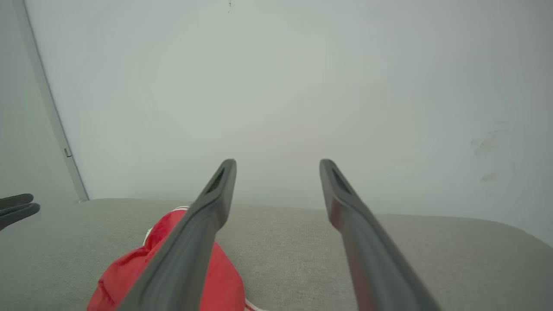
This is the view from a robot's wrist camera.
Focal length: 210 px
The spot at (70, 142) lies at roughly 79.0 centimeters from the camera.
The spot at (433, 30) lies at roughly 46.7 centimeters from the camera.
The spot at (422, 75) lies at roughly 49.6 centimeters from the camera.
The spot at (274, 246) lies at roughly 35.0 centimeters from the camera.
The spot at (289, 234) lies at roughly 37.8 centimeters from the camera.
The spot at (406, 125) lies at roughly 53.2 centimeters from the camera.
